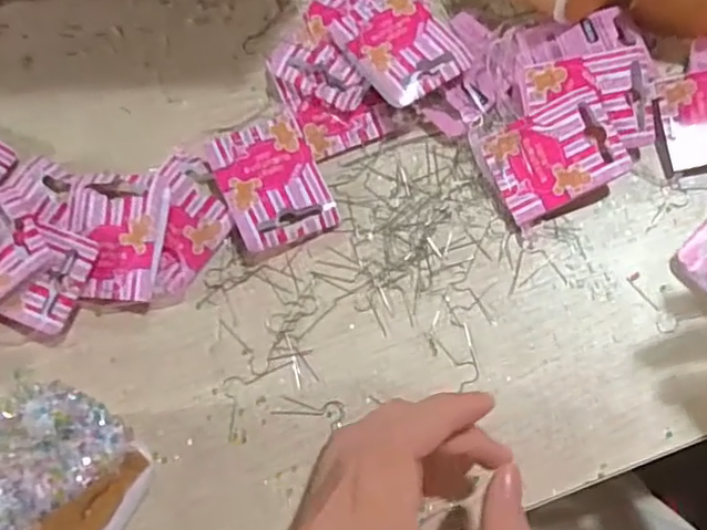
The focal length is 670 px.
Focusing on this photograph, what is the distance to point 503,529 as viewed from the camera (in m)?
0.227

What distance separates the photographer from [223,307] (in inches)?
12.48

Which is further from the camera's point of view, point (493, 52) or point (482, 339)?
point (493, 52)

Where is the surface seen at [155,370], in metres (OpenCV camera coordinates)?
(-0.087, 0.049, 0.312)

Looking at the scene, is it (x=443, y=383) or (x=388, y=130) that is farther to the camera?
(x=388, y=130)

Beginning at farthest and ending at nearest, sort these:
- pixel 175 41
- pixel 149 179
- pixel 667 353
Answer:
pixel 175 41 > pixel 149 179 > pixel 667 353

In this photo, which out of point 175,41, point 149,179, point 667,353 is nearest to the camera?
point 667,353

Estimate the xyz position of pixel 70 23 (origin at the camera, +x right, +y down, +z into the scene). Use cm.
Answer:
(-13.9, -11.9, 37.2)

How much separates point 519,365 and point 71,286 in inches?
7.97

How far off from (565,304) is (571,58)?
11.6 cm

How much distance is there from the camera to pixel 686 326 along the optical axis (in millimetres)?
293

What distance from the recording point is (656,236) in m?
0.308

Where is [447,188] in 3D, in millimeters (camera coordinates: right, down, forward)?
(47, -35, 324)

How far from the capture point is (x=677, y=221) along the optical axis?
30.8 centimetres

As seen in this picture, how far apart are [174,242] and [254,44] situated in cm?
11.1

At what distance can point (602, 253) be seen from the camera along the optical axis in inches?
12.12

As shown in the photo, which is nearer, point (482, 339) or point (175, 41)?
point (482, 339)

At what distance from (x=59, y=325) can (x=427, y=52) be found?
20.7 centimetres

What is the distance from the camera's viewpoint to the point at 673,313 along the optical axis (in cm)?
29.6

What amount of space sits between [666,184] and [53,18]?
0.316 m

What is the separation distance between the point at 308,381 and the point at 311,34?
0.545ft

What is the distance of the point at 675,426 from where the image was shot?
0.916ft

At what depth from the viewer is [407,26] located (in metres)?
0.333
